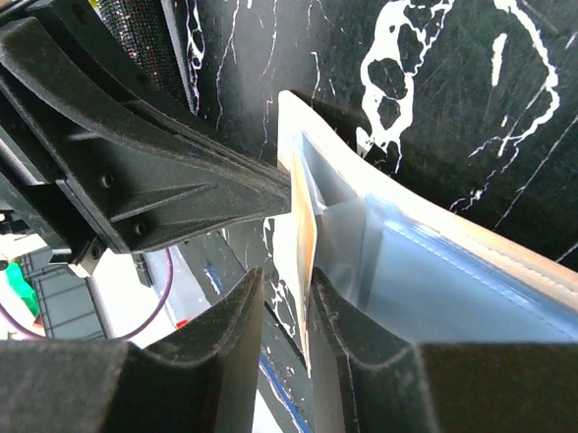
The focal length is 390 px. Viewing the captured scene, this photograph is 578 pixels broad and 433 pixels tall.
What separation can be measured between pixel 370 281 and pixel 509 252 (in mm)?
49

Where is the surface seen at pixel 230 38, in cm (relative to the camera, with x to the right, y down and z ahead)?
(-3.0, -9.1, 19.9)

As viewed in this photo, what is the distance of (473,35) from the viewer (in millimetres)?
94

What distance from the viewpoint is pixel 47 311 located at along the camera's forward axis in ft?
7.702

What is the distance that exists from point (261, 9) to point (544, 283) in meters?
0.149

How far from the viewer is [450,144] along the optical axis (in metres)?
0.108

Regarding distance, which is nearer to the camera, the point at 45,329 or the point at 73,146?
the point at 73,146

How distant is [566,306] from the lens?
8.7 cm

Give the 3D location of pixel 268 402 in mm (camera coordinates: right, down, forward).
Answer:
(-18, 168, 343)

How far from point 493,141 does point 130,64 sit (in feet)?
0.467

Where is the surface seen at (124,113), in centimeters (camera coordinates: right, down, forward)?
(-6.2, -3.9, 14.6)

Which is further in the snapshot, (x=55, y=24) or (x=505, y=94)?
(x=55, y=24)

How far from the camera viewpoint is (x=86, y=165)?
151mm

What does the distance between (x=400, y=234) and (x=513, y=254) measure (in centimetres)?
3.1

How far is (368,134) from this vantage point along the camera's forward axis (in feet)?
0.442

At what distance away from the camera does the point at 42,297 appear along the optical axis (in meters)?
2.409

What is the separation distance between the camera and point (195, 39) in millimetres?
237

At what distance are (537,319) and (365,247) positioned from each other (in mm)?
54

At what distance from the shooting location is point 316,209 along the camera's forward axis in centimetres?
14.3

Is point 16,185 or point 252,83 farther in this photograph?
point 252,83

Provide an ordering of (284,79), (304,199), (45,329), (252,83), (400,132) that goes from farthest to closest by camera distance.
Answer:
(45,329) → (252,83) → (284,79) → (304,199) → (400,132)

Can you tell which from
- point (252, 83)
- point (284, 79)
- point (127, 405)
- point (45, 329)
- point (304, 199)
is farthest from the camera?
point (45, 329)

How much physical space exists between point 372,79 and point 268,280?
0.525 feet
